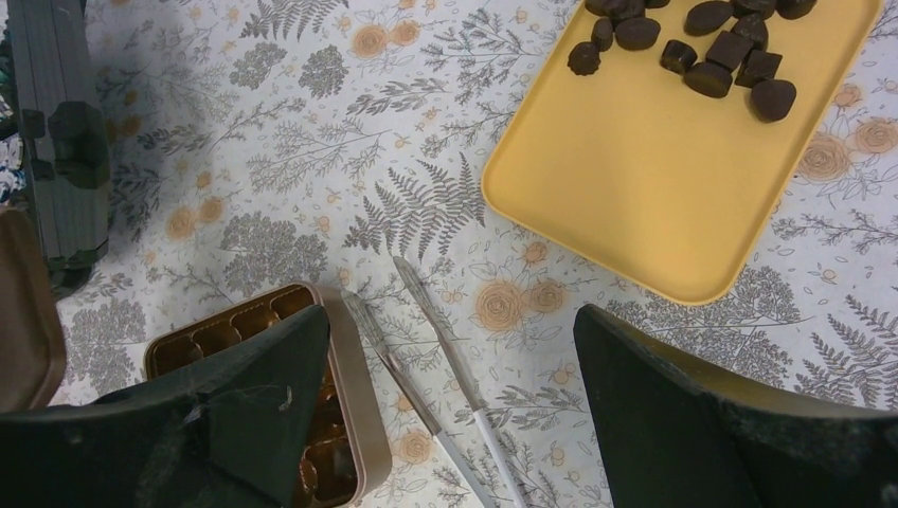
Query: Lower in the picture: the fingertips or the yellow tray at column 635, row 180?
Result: the fingertips
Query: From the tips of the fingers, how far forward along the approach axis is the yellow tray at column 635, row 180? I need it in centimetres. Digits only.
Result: 21.8
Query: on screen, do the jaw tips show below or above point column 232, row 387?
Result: above
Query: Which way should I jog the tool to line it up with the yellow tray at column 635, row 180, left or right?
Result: right
